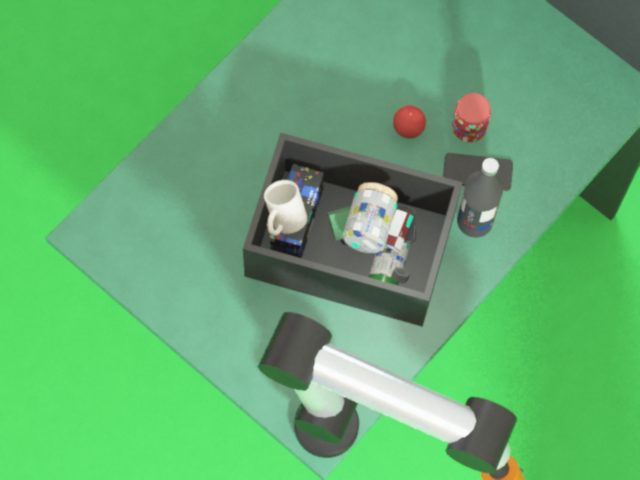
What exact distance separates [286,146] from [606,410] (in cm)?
122.8

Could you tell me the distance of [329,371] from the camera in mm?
3222

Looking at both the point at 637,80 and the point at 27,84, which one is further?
the point at 27,84

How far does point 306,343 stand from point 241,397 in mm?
490

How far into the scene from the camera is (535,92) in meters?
3.90

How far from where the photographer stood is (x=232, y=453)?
172.71 inches

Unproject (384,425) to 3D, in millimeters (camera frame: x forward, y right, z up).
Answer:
(4418, 156, -450)

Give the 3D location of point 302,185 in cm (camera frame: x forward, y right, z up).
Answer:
(371.1, -3.6, 11.1)

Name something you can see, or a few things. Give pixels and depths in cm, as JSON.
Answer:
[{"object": "mug", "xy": [284, 208], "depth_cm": 359.2}, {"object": "jar", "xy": [471, 117], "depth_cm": 376.7}]

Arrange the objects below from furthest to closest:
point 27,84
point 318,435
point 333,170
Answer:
point 27,84 → point 333,170 → point 318,435

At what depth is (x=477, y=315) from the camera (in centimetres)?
451.8

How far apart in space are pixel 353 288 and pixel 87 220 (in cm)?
58.9

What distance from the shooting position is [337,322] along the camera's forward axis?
12.184 ft

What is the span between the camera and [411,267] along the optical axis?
375.4 cm

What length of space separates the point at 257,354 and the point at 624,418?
1163 millimetres

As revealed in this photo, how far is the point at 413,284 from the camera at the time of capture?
12.276ft

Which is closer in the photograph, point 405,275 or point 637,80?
point 405,275

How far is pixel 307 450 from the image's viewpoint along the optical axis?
141.93 inches
